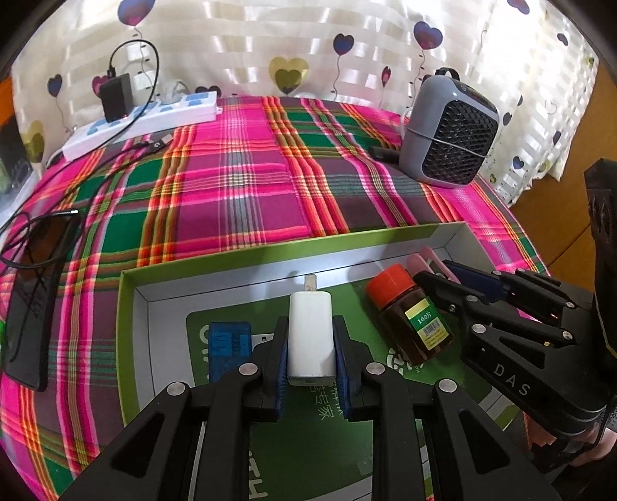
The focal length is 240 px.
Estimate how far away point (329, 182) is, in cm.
21.0
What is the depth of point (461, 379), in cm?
12.3
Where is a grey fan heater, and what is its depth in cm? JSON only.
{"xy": [450, 131], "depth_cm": 18.0}
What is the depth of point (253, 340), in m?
0.120
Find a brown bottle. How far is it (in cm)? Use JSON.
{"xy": [416, 329], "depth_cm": 10.9}
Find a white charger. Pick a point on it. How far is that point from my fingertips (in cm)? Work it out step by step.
Where the fingertips would meet: at (307, 323), depth ≈ 13.1 cm
White charger: at (311, 357), depth ≈ 9.0 cm
Ahead = object depth - fingertip depth = 9.0 - 13.1 = -4.1 cm
Right of the fingertips ≈ 0.2 cm
Down from the fingertips ≈ 0.4 cm
Straight-line distance = √(ahead² + right² + down²) = √((-4.1)² + 0.2² + 0.4²) = 4.1 cm
